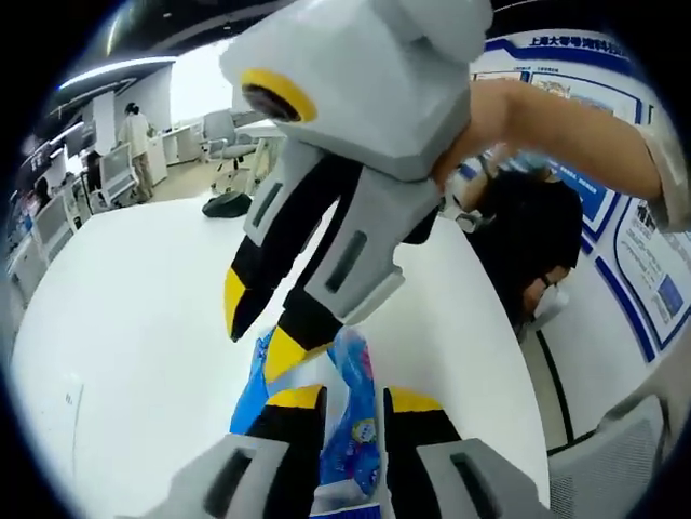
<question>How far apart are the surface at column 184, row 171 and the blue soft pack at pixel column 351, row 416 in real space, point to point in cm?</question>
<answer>404.0 centimetres</answer>
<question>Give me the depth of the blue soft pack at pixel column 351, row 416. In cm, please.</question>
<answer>12.0 centimetres</answer>
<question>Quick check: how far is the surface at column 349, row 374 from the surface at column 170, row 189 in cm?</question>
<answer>336.5 centimetres</answer>
